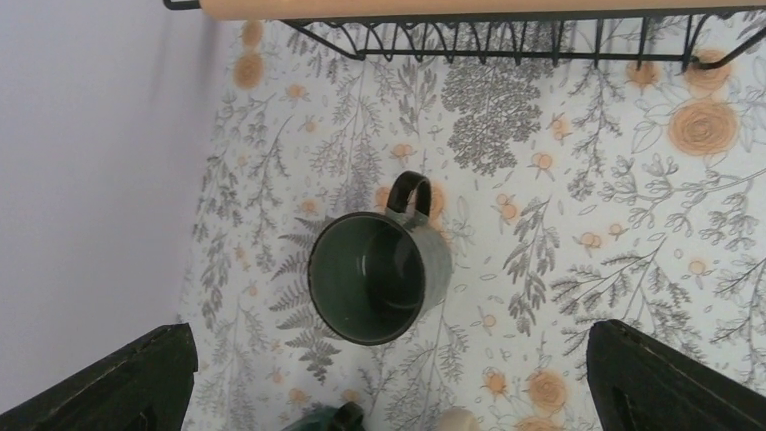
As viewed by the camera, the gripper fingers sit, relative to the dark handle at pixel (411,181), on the left.
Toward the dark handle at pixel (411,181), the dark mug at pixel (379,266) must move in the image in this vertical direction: up.
